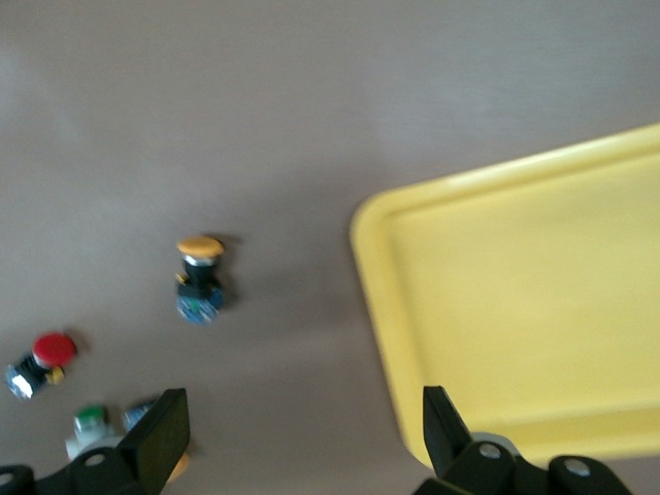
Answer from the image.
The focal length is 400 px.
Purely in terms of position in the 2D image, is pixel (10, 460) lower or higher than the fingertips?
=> lower
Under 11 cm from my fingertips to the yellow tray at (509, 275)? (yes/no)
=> no
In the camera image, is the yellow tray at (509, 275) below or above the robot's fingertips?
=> above
